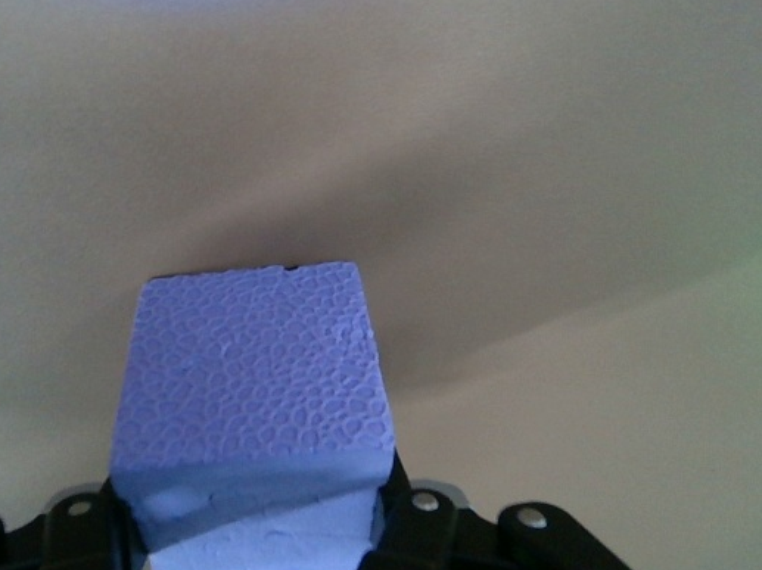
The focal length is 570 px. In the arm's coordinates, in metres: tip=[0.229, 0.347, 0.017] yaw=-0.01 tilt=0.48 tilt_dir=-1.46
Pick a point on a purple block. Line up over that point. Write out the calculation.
Purple block: at (252, 376)
Where the gripper would land: (265, 445)
Gap right in the picture ≈ -0.001 m
Gap up in the picture ≈ 0.043 m
Picture right, in the arm's axes = (cos(yaw), sin(yaw)) = (cos(-0.01), sin(-0.01)) = (1.000, -0.010)
Picture up, in the arm's axes = (-sin(yaw), cos(yaw)) = (0.010, 1.000)
Move = gap right × picture right + gap up × picture up = -0.001 × (1.000, -0.010) + 0.043 × (0.010, 1.000) = (-0.001, 0.043) m
Goal = tip + move = (0.229, 0.347) + (-0.001, 0.043) = (0.228, 0.390) m
Distance to move = √((-0.001)² + 0.043²) = 0.043 m
Lined up to begin with (within 0.02 m)? 0.043 ≥ 0.02, so no
